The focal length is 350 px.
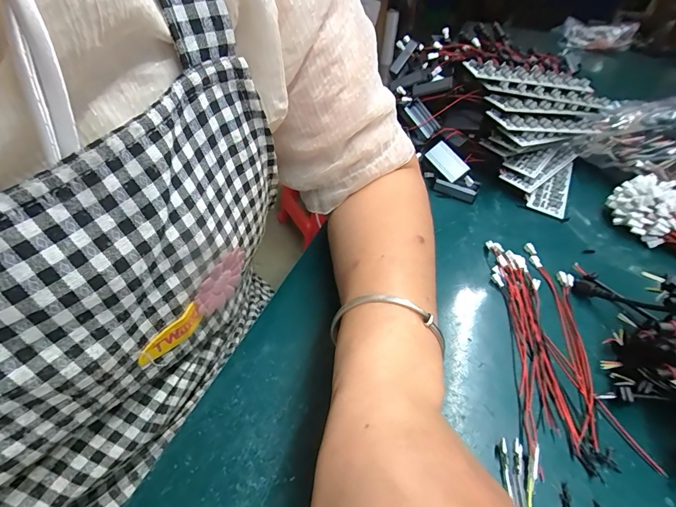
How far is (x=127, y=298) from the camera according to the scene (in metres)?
0.140

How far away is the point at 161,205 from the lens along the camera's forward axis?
5.56 inches

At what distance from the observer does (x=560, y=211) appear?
0.406m

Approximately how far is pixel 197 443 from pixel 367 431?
0.122 meters

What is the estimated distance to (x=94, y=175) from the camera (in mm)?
125

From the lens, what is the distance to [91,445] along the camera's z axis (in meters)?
0.169

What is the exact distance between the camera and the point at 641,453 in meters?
0.213

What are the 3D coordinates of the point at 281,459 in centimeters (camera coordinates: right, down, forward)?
(-3.2, 11.6, 19.7)

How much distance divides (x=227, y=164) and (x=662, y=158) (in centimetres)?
50.1

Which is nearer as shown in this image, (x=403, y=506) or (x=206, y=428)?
(x=403, y=506)

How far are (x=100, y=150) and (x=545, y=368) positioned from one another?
293 mm

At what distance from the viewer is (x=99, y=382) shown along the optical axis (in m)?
0.144

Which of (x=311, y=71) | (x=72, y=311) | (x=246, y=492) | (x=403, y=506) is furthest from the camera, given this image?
(x=311, y=71)

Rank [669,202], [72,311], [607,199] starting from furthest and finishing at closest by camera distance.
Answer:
[607,199] → [669,202] → [72,311]

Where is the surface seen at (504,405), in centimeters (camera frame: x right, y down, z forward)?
(11.1, 10.2, 23.3)

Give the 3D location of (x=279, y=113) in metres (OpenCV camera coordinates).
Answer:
(-0.033, -0.079, 0.198)

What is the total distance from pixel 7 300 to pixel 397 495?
0.137 meters

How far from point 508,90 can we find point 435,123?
91 millimetres

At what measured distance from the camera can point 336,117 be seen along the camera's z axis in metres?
0.228

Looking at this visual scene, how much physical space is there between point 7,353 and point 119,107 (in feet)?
0.317

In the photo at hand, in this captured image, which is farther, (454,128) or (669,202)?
(454,128)

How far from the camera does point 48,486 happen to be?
15.5 cm

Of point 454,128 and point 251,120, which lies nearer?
point 251,120
